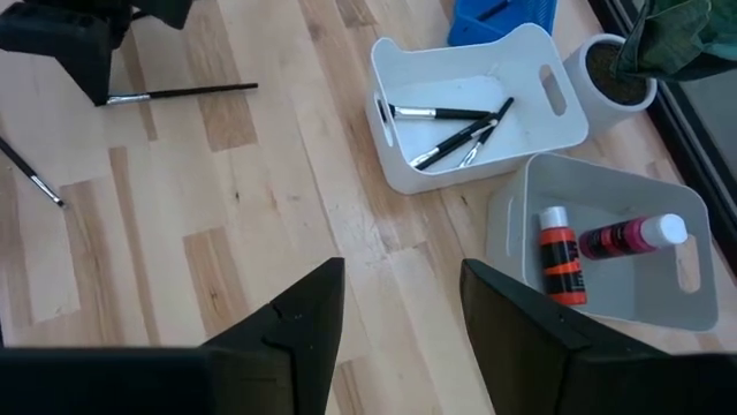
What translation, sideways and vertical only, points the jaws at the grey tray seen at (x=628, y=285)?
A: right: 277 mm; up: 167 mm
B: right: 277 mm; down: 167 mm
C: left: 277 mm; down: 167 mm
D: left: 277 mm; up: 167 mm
B
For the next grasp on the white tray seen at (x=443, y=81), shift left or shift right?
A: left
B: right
B
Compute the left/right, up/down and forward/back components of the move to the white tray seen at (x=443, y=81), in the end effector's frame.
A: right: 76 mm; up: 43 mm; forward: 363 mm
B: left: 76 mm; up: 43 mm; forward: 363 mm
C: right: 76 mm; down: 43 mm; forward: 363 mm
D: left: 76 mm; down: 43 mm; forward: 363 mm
A
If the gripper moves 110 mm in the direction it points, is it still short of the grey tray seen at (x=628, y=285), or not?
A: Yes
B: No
A
